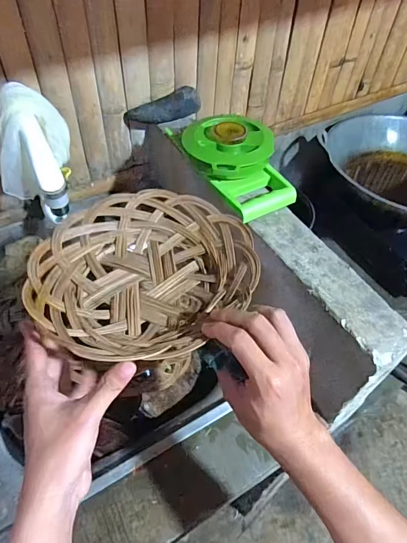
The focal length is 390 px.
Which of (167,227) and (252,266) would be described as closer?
(252,266)

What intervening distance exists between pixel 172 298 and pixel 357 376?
0.838 ft

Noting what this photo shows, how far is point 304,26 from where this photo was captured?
0.805 metres

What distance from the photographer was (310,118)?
3.299 ft

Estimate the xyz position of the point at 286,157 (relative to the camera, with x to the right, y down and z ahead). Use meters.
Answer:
(0.229, -0.316, 1.071)

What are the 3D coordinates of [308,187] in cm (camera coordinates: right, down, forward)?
(30.7, -24.5, 112.8)

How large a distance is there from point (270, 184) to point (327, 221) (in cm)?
55.9

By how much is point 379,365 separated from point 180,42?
621 millimetres

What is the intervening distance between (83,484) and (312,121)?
978mm

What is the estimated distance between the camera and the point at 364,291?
50.3cm

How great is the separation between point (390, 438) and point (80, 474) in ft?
4.772

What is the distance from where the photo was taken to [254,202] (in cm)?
57.7

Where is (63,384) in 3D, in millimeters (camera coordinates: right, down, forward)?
(-142, 115, 394)

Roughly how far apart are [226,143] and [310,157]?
21.86 inches

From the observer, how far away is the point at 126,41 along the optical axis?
2.095 feet

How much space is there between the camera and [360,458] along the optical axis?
140.3 centimetres

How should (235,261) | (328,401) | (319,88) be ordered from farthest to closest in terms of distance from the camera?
(319,88) > (328,401) > (235,261)

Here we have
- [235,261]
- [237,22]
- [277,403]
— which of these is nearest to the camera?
[277,403]

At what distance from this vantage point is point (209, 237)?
0.460 metres

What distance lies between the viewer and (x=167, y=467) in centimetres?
54.8

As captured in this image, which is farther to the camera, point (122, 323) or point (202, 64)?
point (202, 64)

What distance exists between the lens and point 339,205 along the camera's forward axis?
1076mm
